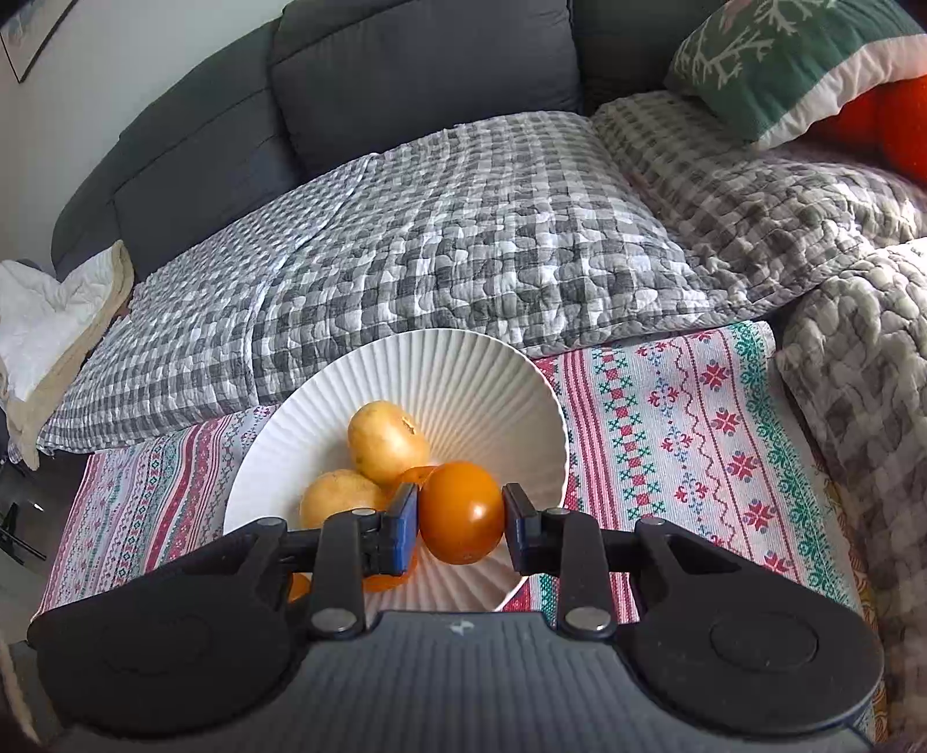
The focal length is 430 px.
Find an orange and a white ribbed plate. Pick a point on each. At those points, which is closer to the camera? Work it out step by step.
Orange: pixel (462, 513), depth ~ 12.4 cm
White ribbed plate: pixel (478, 398), depth ~ 24.5 cm
Compare the depths: 12.4 < 24.5
Closer: orange
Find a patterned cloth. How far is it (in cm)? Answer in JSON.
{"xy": [507, 228], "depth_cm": 30.3}
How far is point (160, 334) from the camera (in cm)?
43.7
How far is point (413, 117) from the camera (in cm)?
60.0
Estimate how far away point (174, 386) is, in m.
0.375
